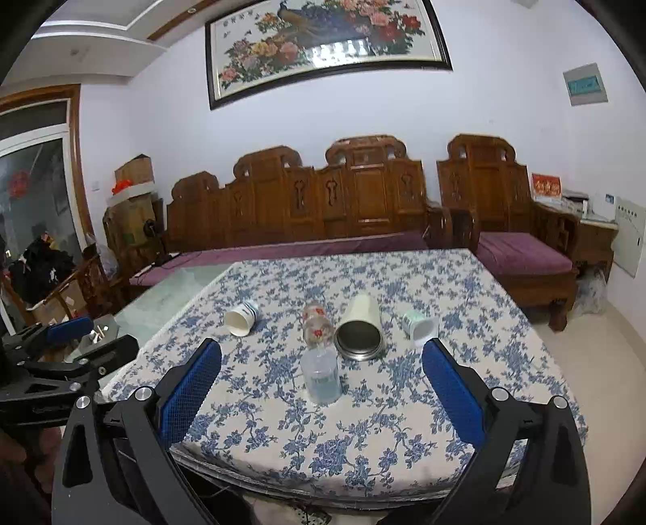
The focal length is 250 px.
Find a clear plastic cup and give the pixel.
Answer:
(322, 376)

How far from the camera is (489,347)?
0.396 m

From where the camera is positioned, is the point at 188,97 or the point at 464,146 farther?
the point at 188,97

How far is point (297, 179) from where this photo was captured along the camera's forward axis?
5.235ft

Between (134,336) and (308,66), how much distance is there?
1.841 m

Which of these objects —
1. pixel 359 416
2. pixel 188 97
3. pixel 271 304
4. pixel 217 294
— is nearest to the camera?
pixel 359 416

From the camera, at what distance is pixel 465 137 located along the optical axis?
123.9 cm

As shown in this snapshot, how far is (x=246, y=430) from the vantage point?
32.4 centimetres

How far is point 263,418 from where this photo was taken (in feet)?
1.137

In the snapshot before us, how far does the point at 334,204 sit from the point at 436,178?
0.708 m

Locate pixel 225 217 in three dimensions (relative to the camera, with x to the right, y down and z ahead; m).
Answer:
(-0.740, -0.417, 1.777)

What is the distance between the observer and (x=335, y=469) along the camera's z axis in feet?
0.825

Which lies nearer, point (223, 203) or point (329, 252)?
point (329, 252)

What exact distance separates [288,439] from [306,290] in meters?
0.483

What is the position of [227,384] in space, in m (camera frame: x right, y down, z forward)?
(-0.180, 0.216, 0.420)

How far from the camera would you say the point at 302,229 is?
1644mm

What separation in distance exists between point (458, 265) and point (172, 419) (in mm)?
857

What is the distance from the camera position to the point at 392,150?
1.411 meters
